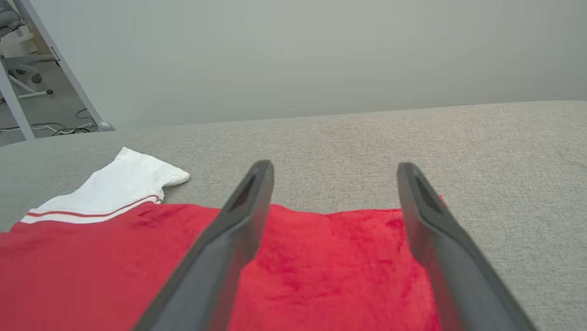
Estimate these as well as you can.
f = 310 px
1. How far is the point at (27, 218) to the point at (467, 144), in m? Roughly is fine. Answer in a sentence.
The segment joining the point at (27, 218) and the point at (467, 144) has a length of 0.47 m.
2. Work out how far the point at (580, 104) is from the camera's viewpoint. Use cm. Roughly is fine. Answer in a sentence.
Relative to the camera, the point at (580, 104) sits at a depth of 37 cm.
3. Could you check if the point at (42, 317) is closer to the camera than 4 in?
no
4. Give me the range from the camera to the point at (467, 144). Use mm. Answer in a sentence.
Looking through the camera, the point at (467, 144) is about 322 mm away.
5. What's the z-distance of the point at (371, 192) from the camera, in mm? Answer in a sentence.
The distance from the camera to the point at (371, 192) is 289 mm.
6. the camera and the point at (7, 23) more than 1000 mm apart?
yes
